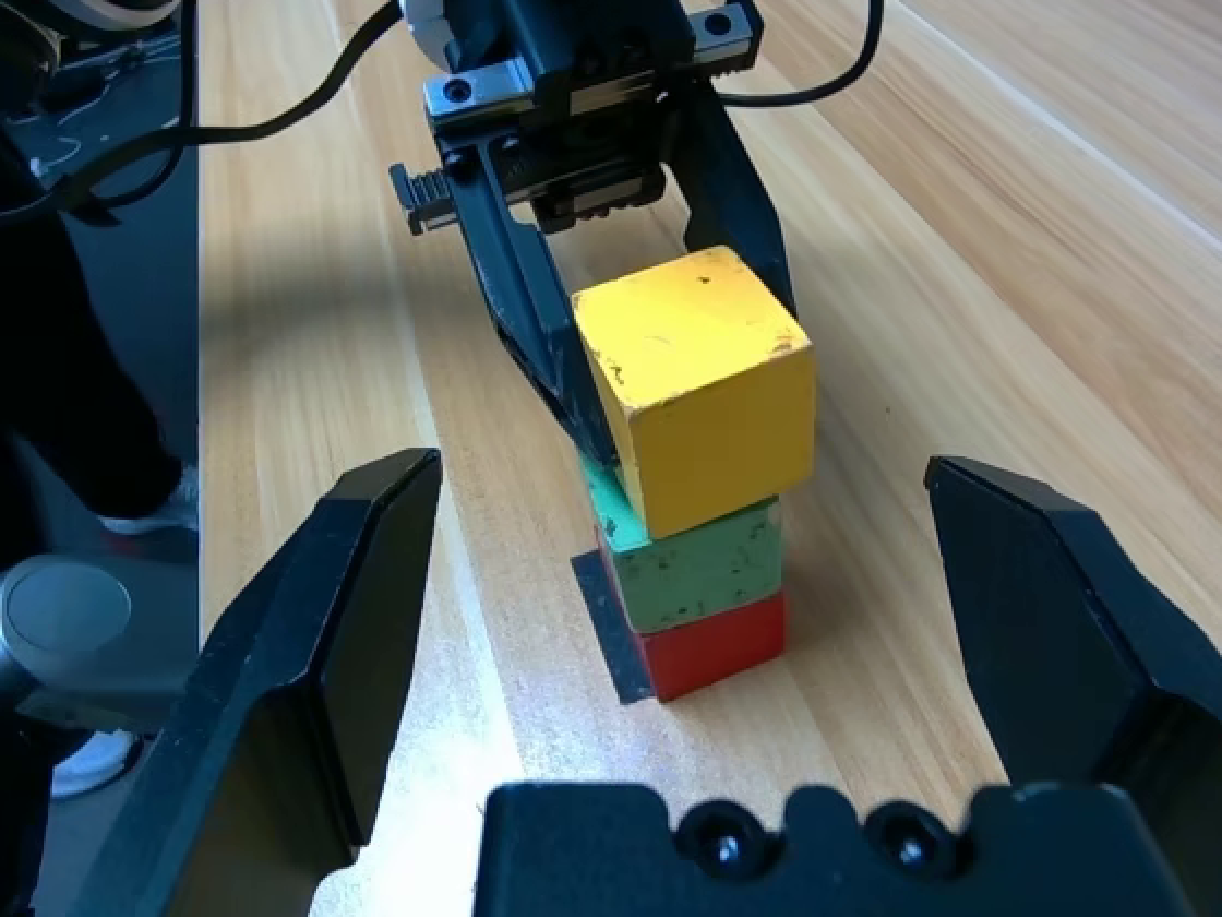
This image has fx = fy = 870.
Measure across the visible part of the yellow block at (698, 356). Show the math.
Real size ≈ 5.7 cm
Edges: (667, 263), (748, 507)
Apparent size = √((748 - 667)² + (507 - 263)²) = 257 px
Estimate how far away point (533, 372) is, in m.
0.193
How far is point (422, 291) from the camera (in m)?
0.373
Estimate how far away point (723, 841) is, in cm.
6.2
